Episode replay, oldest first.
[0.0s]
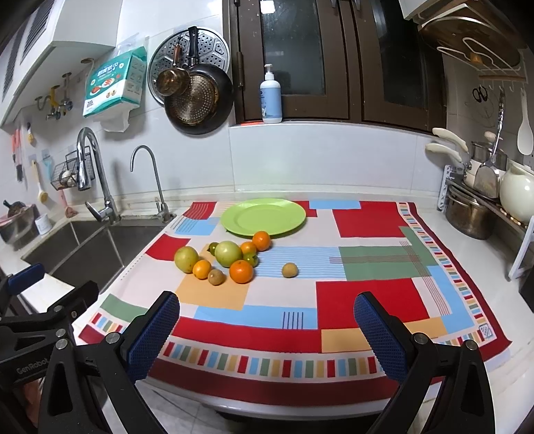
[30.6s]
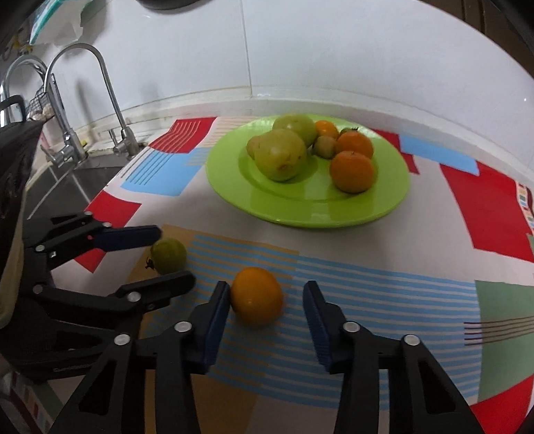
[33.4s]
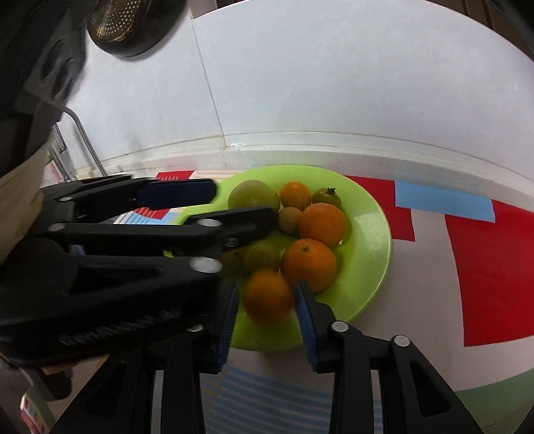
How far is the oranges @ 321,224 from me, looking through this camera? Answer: 163 mm
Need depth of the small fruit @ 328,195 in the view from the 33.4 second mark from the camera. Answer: 200 mm
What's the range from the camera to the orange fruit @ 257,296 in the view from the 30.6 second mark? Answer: 107 mm
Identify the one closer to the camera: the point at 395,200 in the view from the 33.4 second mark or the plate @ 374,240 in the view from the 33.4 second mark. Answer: the plate @ 374,240 in the view from the 33.4 second mark
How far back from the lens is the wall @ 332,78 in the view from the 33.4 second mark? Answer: 191 mm
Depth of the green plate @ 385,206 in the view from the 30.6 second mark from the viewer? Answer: 157 mm
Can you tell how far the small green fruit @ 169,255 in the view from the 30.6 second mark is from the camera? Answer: 135 mm
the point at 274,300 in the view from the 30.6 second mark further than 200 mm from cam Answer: no
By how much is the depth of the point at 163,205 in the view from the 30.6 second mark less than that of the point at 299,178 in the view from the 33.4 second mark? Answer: 48 mm
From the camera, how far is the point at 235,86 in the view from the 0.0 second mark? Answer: 592 mm
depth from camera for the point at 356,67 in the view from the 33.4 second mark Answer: 172 mm
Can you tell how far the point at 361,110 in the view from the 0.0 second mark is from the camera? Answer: 578 mm
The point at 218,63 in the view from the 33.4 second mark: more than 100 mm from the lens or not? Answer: yes
